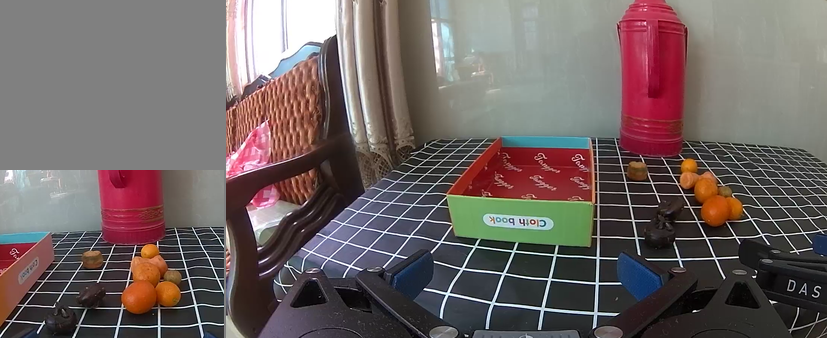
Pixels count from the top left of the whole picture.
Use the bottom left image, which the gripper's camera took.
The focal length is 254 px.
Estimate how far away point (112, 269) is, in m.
0.420
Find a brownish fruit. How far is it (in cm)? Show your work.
Position in the image: (91, 258)
Endpoints: (81, 259), (103, 259)
Size in pixels = 103 − 81 = 22 px
Actual size ≈ 3.6 cm
Depth = focal length × actual size ÷ size in pixels = 254 × 3.6 ÷ 22 = 41.6 cm
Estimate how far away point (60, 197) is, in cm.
64.7
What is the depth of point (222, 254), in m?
0.445
